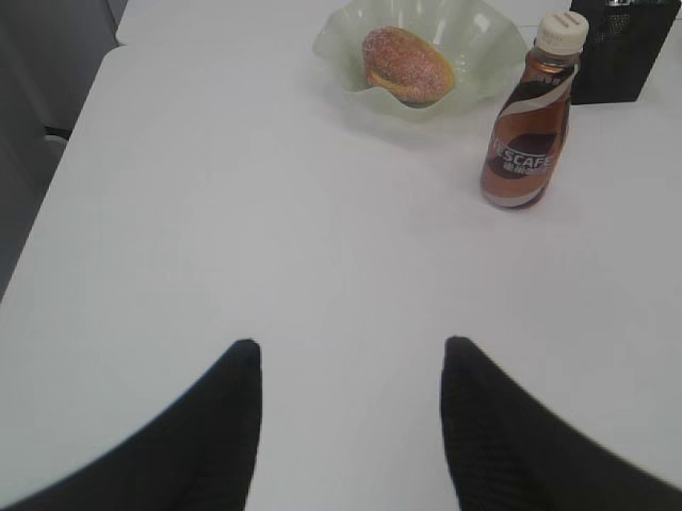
How do the plate located at (352, 80) and point (139, 404) compare, which is closer to the camera? Answer: Point (139, 404)
What is the distance between the camera and point (159, 347)? Answer: About 39.3 centimeters
Find the depth of point (501, 312). Answer: About 40.5 centimeters
Could you figure out which of point (665, 424) and point (166, 257) is farther away? Answer: Point (166, 257)
So how far away from us is point (305, 301) in this picture? Answer: About 41.5 centimeters
What is the depth value of point (308, 251)? Answer: About 44.7 centimeters
